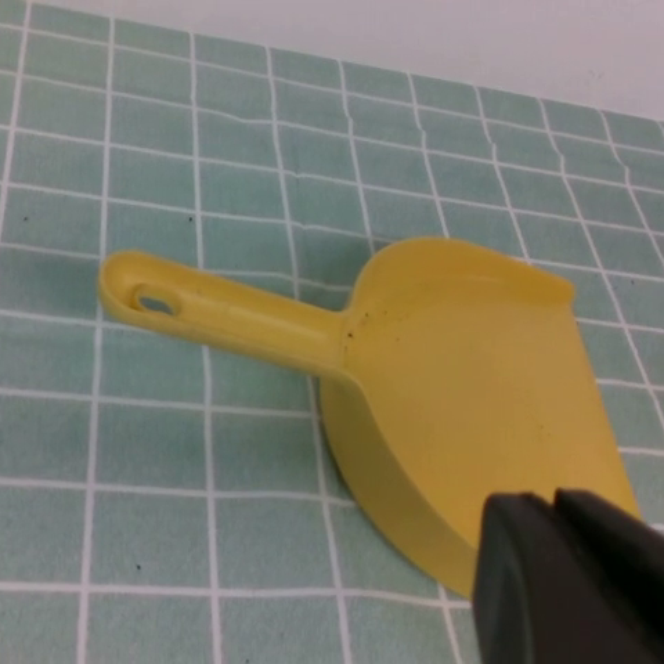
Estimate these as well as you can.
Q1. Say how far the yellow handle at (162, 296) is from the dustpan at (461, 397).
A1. 17.3 cm

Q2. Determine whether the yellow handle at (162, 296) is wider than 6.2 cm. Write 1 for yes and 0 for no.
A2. 0

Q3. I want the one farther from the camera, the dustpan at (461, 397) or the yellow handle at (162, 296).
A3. the dustpan

